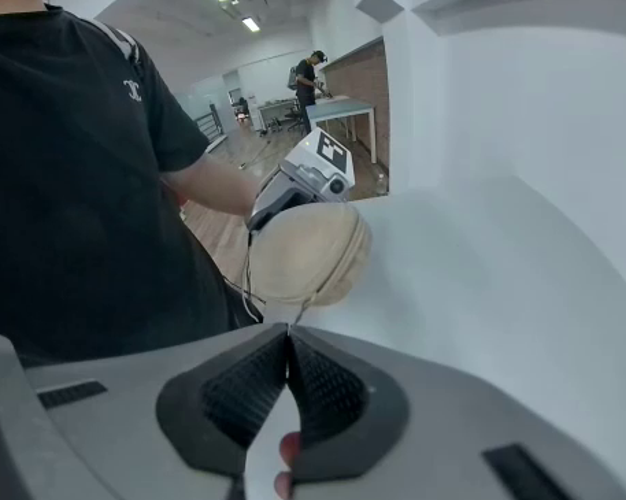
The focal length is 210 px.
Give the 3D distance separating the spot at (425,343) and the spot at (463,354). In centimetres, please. 7.3 cm
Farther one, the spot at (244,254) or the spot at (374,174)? the spot at (374,174)
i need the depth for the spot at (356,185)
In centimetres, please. 219.6 cm
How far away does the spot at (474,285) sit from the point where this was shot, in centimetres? 39.5 cm
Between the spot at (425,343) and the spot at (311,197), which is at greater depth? the spot at (425,343)
